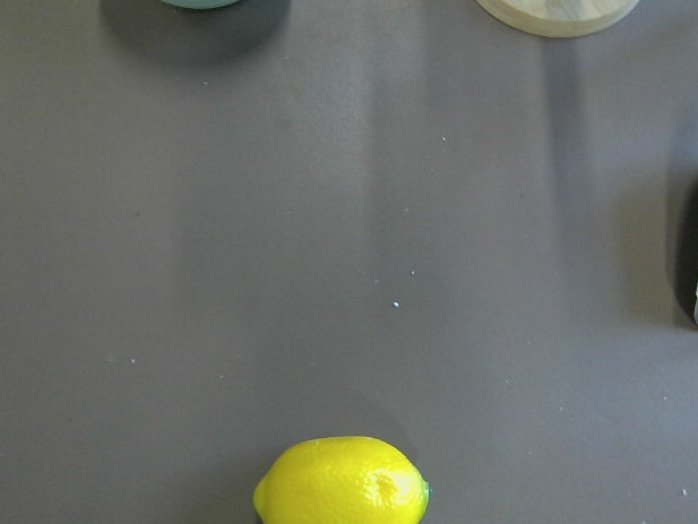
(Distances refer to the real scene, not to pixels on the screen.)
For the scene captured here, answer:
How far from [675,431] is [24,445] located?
0.401 meters

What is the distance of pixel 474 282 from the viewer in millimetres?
342

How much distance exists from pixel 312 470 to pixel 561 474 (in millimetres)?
160

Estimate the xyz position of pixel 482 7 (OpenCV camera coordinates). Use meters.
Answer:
(0.098, -0.187, 0.380)

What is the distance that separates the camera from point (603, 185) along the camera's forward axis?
357 mm

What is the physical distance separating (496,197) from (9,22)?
36.5 centimetres

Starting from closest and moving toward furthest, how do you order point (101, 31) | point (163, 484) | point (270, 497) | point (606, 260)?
point (270, 497), point (163, 484), point (606, 260), point (101, 31)

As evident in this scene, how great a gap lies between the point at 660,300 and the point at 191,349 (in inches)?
12.00

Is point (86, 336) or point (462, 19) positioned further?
point (462, 19)

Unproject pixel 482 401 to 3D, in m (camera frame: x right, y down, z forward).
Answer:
(0.084, 0.087, 0.328)

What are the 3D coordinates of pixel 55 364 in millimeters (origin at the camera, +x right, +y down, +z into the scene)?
(-182, 64, 327)

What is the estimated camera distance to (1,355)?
327 millimetres

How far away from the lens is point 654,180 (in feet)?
1.174

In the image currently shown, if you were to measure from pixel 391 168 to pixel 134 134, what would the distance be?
177mm

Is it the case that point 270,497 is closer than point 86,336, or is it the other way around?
point 270,497

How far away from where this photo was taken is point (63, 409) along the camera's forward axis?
0.322 meters

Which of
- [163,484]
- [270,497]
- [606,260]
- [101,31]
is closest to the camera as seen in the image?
[270,497]

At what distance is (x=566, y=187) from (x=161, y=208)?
27.3 cm

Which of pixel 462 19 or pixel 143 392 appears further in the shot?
pixel 462 19

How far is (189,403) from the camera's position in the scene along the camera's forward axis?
0.324m

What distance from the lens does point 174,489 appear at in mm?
315

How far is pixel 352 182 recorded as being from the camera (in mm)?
353

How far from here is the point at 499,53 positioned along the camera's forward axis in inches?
14.73
